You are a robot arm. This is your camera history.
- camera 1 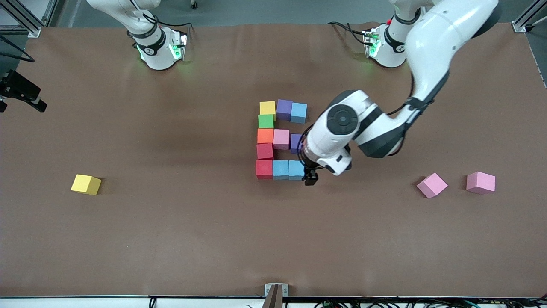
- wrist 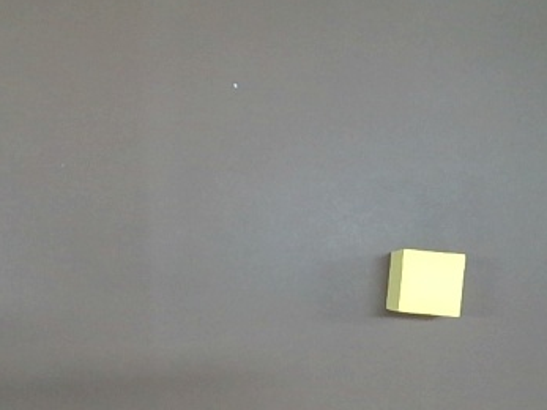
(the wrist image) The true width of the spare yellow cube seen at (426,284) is 7.2 centimeters.
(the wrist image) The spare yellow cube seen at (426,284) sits 59.8 centimeters from the camera.
